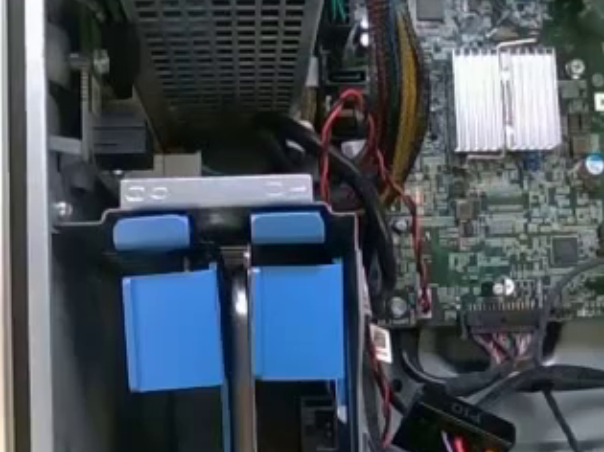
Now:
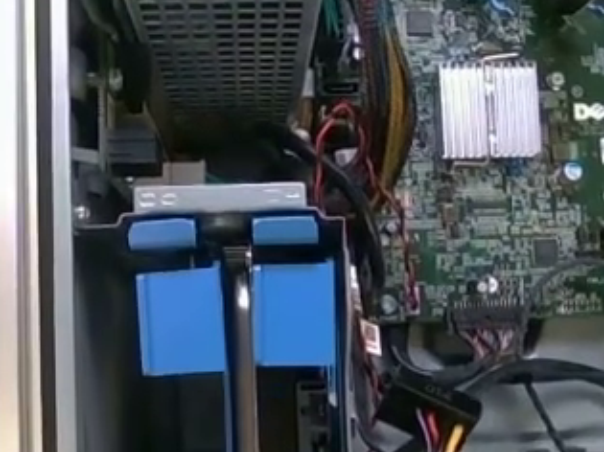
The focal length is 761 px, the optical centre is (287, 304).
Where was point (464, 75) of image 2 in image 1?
[479, 62]
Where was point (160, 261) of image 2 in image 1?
[149, 263]
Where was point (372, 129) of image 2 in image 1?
[383, 118]
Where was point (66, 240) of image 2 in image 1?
[41, 236]
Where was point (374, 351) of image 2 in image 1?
[384, 358]
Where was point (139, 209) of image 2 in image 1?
[125, 204]
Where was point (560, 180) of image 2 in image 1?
[581, 175]
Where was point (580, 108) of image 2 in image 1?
[601, 98]
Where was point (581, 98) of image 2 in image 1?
[603, 87]
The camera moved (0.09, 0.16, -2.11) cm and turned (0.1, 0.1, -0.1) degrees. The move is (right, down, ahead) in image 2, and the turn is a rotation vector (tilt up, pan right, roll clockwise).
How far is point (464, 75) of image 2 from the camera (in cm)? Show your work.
Match in image 1: (479, 62)
Lens distortion: small
Without the rotation = (479, 62) rotated by (-0.1, -0.1, 0.1) degrees = (478, 64)
Disparity in x = 478 - 464 = 14 px
Pixels from centre = 478 - 287 = 191 px
Depth = (focal length · move right - pixels from centre · move ahead) / disparity = (761 · 0.09 - 191 · (-2.11)) / 14 = (68.49 - (-403.01)) / 14 = 471.5 / 14 = 33.7 cm
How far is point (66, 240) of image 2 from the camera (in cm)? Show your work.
Match in image 1: (41, 236)
Lens distortion: small
Without the rotation = (41, 236) rotated by (-0.1, -0.1, 0.1) degrees = (40, 237)
Disparity in x = 40 - 66 = -26 px
Pixels from centre = 40 - 287 = -247 px
Depth = (focal length · move right - pixels from centre · move ahead) / disparity = (761 · 0.09 - (-247) · (-2.11)) / (-26) = (68.49 - 521.17) / (-26) = -452.68 / (-26) = 17.4 cm
